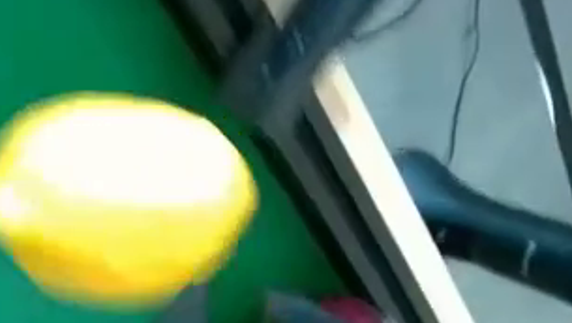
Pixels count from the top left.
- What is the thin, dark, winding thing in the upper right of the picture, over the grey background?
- a cable
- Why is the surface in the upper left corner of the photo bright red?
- It isn't red; the surface in the upper left corner is green.
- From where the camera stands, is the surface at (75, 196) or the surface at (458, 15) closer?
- the surface at (75, 196)
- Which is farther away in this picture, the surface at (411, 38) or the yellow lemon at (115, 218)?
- the surface at (411, 38)
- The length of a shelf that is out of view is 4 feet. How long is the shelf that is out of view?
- 4 feet
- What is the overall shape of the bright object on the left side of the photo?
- rounded, roughly oval
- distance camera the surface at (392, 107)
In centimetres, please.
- 149.4 cm
